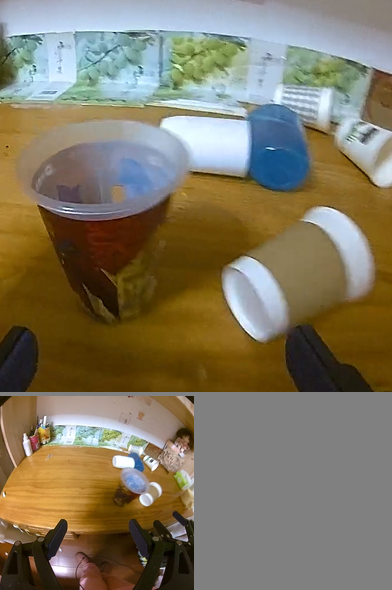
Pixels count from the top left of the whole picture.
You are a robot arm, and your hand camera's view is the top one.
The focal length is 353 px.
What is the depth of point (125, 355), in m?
0.21
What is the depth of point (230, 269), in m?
0.22
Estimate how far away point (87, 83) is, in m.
0.57
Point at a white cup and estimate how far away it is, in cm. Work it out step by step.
Position in the image: (206, 153)
Edge pixels: (203, 173), (206, 117)
Span in pixels = sqrt((206 - 203)**2 + (173 - 117)**2) = 56 px
Actual span ~ 5.7 cm
Depth = focal length * actual span / span in pixels = 353 * 5.7 / 56 = 35.9 cm
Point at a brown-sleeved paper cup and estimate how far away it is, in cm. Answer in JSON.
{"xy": [301, 273], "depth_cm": 19.8}
